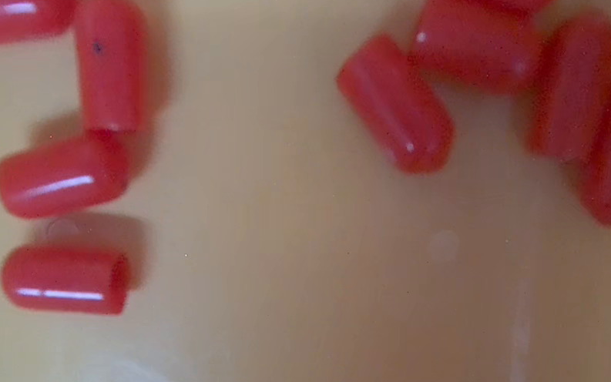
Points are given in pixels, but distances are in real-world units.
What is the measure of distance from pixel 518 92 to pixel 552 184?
0.014 m

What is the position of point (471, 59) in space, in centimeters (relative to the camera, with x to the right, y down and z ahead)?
(2.3, -1.6, 7.6)

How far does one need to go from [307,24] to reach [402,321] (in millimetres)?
45

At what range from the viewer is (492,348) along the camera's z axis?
8.3cm

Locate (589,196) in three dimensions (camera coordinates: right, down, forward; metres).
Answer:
(0.042, 0.001, 0.077)

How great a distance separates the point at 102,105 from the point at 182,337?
0.116ft

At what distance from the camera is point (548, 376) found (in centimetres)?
8.3

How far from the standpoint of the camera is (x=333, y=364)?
0.276ft

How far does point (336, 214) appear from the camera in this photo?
8.2 cm

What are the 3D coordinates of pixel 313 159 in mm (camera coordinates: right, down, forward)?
(1, -4, 82)

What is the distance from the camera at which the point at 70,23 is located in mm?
80

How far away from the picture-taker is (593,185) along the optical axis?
0.076m

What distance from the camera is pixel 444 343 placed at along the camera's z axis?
0.273 feet

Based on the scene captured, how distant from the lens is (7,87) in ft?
0.271

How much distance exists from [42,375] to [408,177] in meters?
0.068

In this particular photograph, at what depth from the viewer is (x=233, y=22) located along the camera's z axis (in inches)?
3.19

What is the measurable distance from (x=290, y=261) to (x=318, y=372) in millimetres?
18
